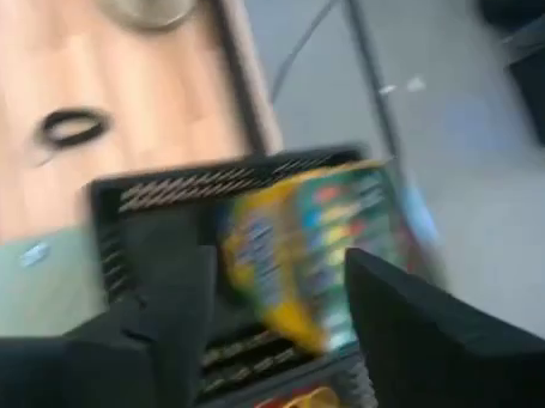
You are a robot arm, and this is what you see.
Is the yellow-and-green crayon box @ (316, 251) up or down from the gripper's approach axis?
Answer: down
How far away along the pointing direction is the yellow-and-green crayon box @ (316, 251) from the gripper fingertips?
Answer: 4.2 centimeters
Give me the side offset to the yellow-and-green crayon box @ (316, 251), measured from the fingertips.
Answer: 1.6 centimeters right
